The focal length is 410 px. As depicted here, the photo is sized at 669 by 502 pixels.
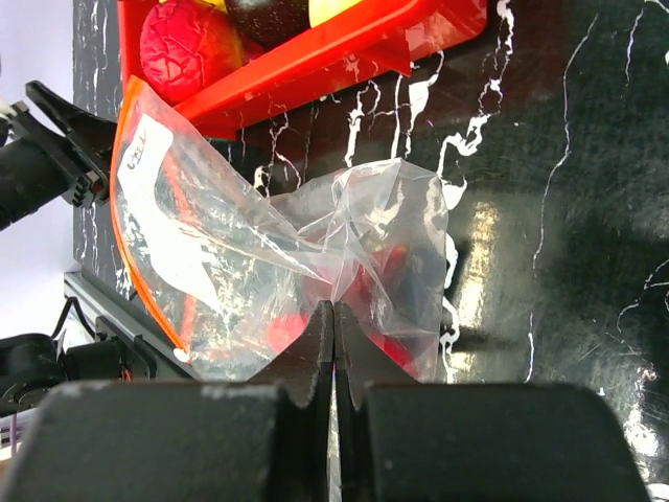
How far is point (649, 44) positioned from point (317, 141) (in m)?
0.19

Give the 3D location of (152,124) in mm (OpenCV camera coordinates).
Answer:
(-109, -76, 237)

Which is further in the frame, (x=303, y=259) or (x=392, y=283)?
(x=392, y=283)

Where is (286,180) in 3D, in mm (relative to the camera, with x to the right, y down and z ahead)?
(-40, -59, 321)

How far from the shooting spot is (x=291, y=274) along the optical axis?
175 mm

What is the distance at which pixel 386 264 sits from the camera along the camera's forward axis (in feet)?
0.63

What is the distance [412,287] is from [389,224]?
0.119 ft

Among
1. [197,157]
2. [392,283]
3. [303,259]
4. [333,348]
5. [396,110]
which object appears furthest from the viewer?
[396,110]

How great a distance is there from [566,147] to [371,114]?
11.9 cm

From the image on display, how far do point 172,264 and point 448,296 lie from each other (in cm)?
14.8

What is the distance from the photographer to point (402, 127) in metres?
0.25

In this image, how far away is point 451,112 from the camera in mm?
224

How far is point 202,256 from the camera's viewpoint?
0.629ft

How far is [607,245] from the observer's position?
0.18m

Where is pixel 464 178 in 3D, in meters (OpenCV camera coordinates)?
(0.068, -0.042, 0.221)

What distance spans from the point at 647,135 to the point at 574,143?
27 mm

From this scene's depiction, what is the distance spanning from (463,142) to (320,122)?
11.3 cm

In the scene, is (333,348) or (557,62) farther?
(557,62)

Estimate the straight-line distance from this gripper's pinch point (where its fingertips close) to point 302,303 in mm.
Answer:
28

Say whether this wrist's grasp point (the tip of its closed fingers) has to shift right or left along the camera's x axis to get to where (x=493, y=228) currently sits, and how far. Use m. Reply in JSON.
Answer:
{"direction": "right", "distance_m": 0.082}

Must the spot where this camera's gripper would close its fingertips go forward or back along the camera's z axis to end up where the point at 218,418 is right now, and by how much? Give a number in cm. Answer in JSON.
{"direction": "back", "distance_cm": 11.4}

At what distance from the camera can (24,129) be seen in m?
0.35

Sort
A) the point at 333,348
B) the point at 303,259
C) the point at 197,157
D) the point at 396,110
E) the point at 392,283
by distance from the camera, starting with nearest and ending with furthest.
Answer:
the point at 333,348 → the point at 303,259 → the point at 392,283 → the point at 197,157 → the point at 396,110

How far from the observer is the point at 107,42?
0.56 m

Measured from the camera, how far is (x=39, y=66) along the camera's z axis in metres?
0.67

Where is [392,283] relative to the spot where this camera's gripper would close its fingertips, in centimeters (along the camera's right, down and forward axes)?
(2.7, -0.6, 4.7)

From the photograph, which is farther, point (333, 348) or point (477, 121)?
point (477, 121)
